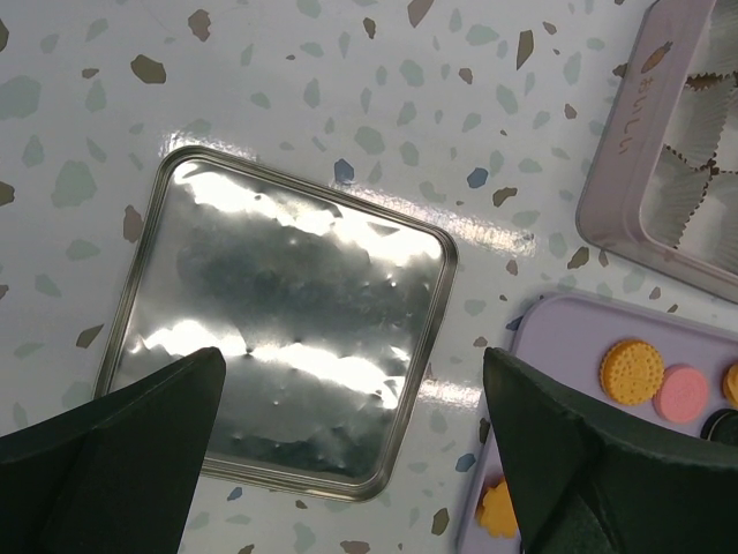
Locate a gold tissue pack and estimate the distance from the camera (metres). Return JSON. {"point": null, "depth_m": null}
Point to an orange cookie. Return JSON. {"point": [631, 371]}
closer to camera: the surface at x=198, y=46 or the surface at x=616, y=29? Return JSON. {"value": "surface at x=198, y=46"}
